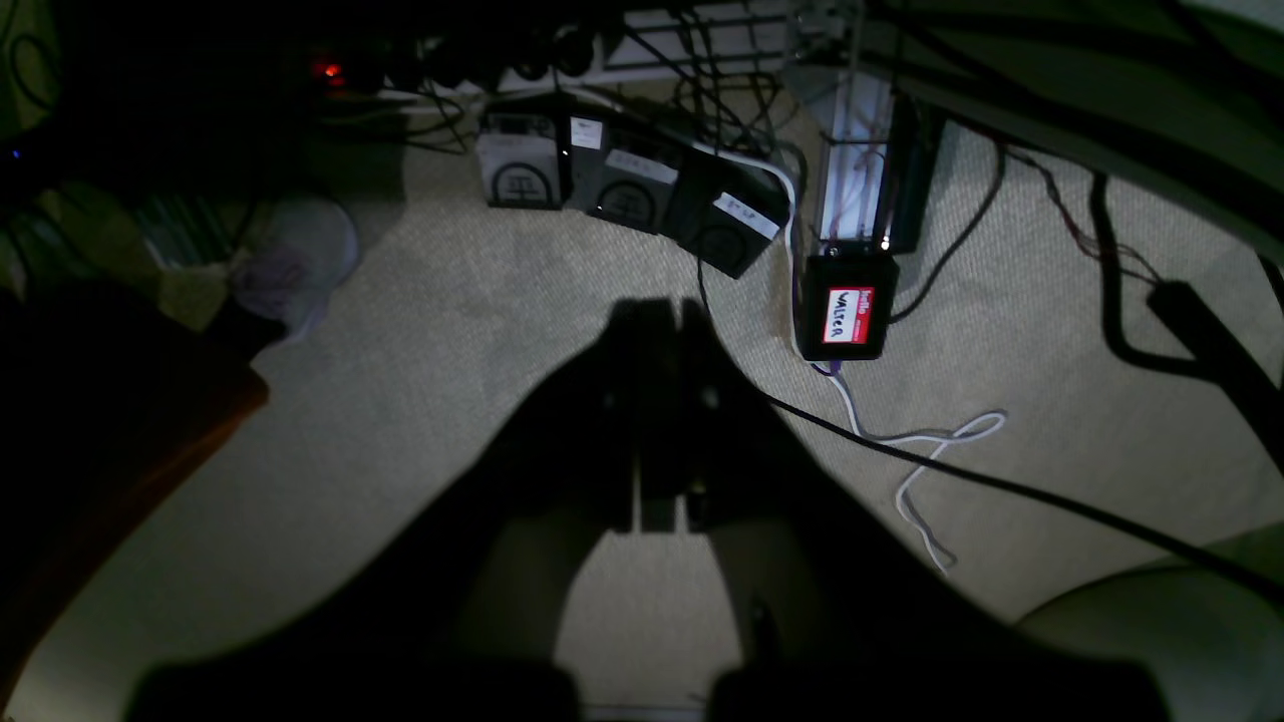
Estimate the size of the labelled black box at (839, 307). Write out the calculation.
Actual size ≈ 11.0 cm
Endpoints: (800, 307), (892, 307)
Size in pixels = 892 - 800 = 92 px
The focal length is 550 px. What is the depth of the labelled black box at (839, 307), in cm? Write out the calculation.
Depth = focal length × actual size / size in pixels = 550 × 11.0 / 92 = 65.8 cm
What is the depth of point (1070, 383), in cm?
79.2
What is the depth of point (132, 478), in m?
0.475
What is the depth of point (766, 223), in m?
0.680
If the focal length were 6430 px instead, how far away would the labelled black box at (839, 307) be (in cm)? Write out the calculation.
Depth = focal length × actual size / size in pixels = 6430 × 11.0 / 92 = 768.8 cm
